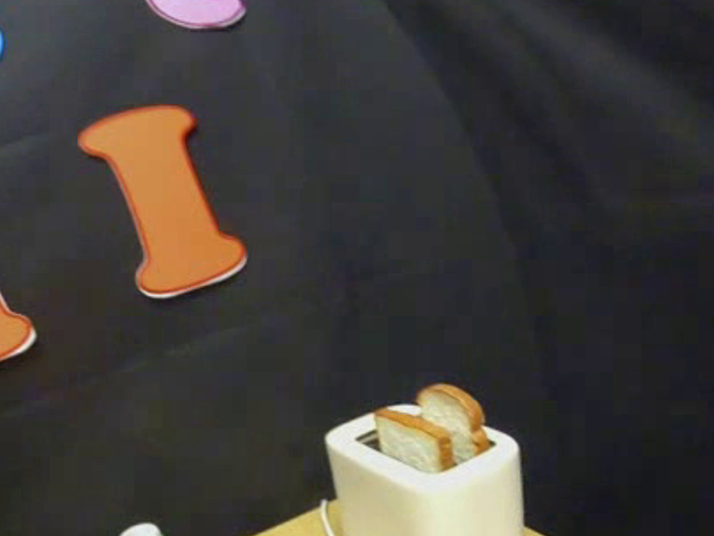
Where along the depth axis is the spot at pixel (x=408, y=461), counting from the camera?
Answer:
51.0cm
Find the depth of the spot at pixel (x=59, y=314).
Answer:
66.7cm
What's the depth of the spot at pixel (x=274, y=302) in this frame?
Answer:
80.6cm
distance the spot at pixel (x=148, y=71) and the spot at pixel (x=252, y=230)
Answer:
31.3cm
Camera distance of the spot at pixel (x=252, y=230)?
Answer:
80.5cm
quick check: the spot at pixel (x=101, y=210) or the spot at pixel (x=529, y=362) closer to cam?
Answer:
The spot at pixel (x=101, y=210)
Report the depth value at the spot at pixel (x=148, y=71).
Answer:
77.2cm
